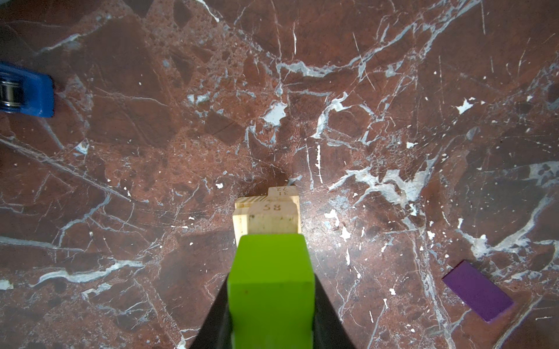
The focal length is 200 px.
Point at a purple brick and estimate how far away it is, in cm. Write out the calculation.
Position in the image: (478, 294)
Edges: (466, 304), (488, 279)
Apparent size = √((488 - 466)² + (304 - 279)²) = 33 px
Physical size ≈ 3.1 cm
Distance from the camera = focal length · physical size / apparent size = 200 · 3.1 / 33 = 18.8 cm
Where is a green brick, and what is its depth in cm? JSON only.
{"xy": [268, 286], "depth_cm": 6.6}
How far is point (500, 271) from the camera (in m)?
0.20
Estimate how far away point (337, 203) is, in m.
0.18
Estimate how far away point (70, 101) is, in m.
0.17
